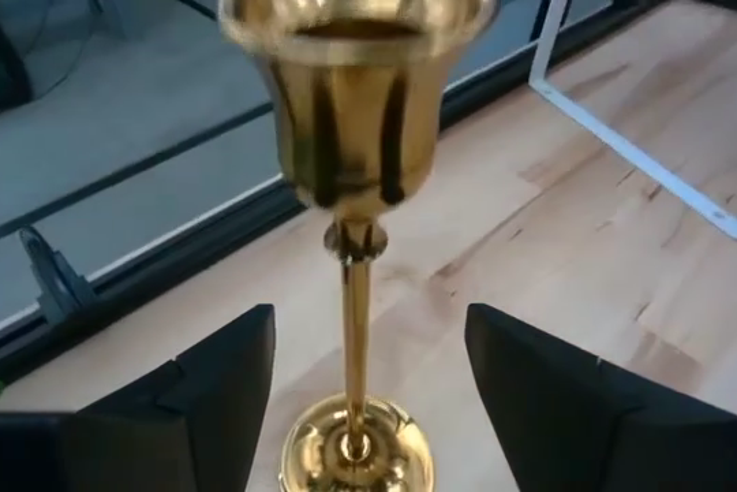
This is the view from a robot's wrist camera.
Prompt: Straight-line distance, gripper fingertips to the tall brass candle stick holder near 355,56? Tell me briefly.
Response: The gap is 7.2 cm.

